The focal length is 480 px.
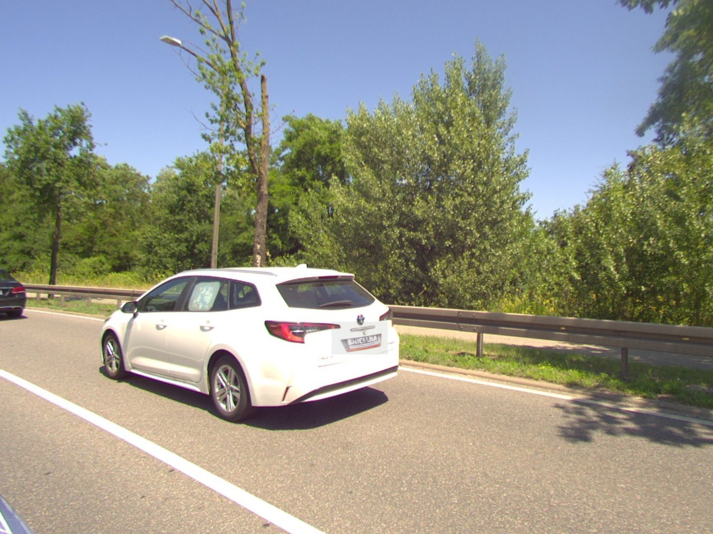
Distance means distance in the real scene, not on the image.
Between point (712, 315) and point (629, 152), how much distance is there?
7.29 metres

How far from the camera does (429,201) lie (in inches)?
522

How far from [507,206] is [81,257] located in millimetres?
40889

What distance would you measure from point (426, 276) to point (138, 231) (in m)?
36.6

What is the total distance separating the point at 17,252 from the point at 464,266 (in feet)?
143

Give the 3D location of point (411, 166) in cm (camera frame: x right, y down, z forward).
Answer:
(171, -302, 1481)

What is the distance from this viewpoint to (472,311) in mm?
6752

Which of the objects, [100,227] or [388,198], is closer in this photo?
[388,198]

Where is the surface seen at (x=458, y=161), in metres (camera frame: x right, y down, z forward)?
(2.78, -2.79, 12.89)

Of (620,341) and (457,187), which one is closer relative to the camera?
(620,341)

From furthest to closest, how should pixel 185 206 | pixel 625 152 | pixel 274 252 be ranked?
1. pixel 185 206
2. pixel 274 252
3. pixel 625 152

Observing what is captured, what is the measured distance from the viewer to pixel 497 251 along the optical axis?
13.1 m

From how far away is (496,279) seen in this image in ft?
48.6

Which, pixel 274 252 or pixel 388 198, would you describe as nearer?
pixel 388 198

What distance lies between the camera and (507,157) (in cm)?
1449

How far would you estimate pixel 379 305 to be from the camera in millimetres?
4068

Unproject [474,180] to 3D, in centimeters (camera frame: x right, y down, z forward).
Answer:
(328, -231, 1316)

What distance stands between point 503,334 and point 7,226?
49153 mm

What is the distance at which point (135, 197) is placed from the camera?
146ft

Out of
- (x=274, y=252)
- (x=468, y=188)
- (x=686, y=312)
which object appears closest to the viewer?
(x=686, y=312)

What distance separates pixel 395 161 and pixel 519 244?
4.59 m

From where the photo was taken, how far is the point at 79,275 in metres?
34.6

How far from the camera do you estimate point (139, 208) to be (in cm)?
4665
